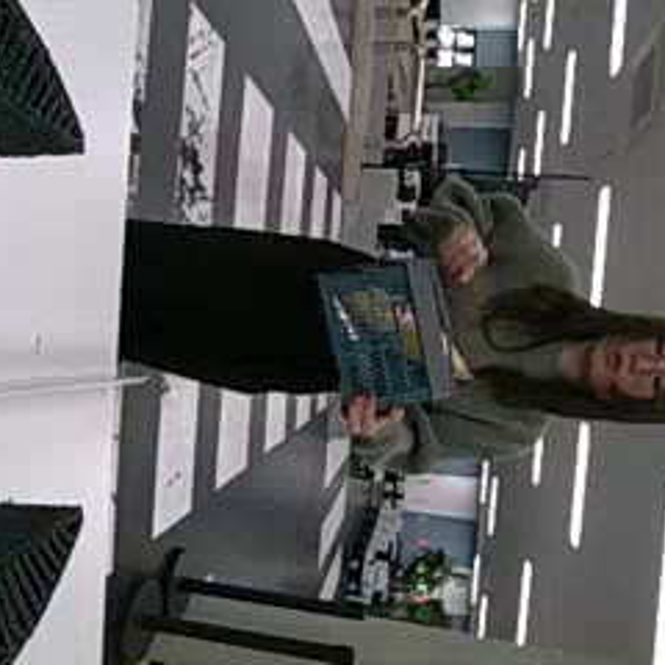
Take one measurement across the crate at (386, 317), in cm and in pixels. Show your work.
Physical size ~ 16.0 cm
Edge pixels: (335, 347), (446, 324)
Size in pixels = sqrt((446 - 335)**2 + (347 - 324)**2) = 113 px
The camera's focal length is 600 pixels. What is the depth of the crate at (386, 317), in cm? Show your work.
Distance from the camera = focal length * physical size / size in pixels = 600 * 16.0 / 113 = 85.0 cm
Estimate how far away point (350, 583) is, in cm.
954.3
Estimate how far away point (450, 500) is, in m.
12.303
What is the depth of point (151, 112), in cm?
222.1
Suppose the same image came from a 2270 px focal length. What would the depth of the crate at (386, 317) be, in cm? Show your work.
Distance from the camera = focal length * physical size / size in pixels = 2270 * 16.0 / 113 = 321.4 cm
